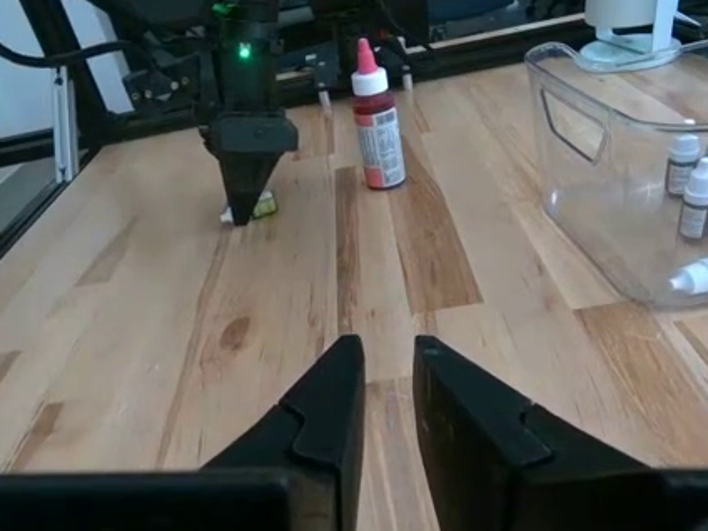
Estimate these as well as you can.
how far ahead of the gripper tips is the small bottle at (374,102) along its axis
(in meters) 0.349
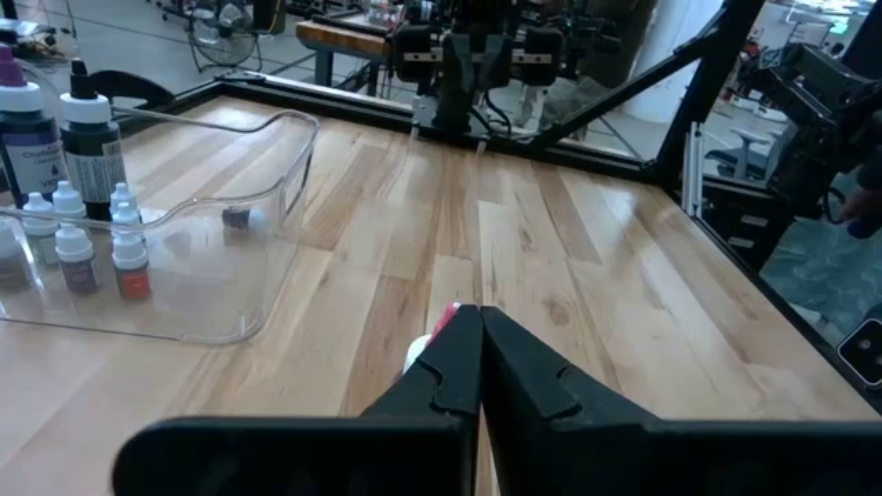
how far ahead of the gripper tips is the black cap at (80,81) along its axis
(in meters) 0.230
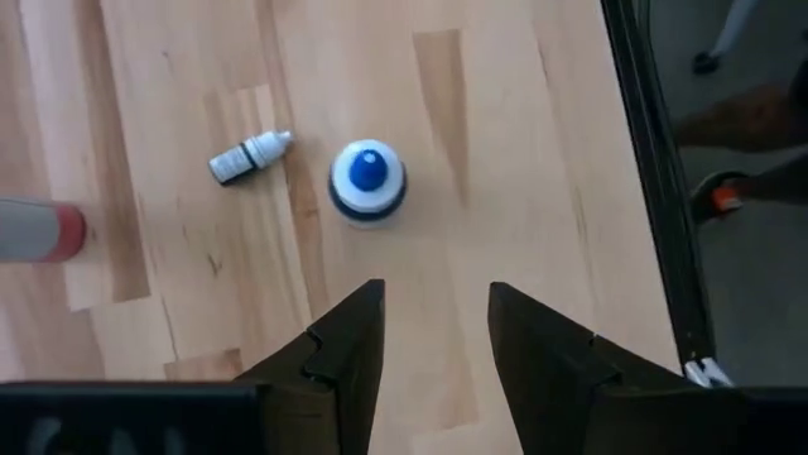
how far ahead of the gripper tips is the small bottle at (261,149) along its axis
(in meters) 0.140
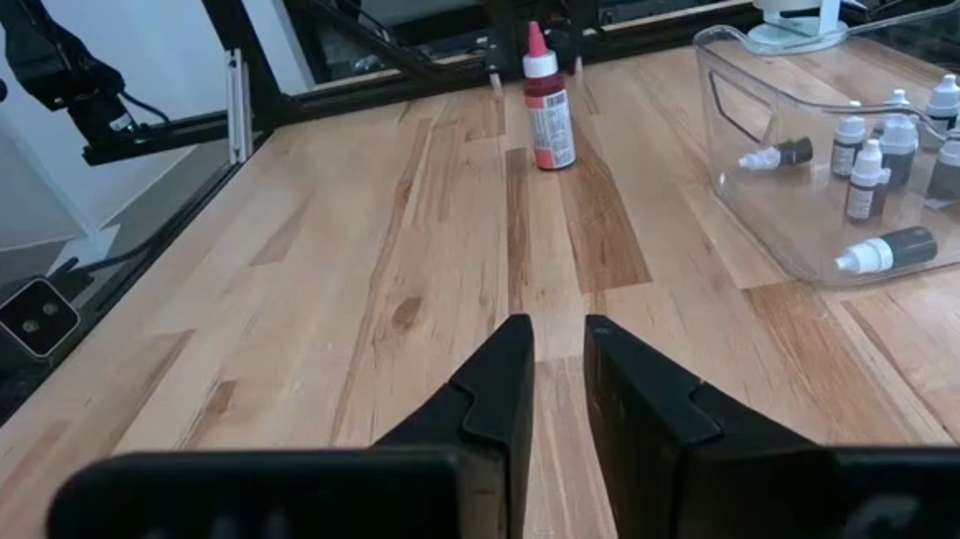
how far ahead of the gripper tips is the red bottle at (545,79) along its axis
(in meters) 0.348
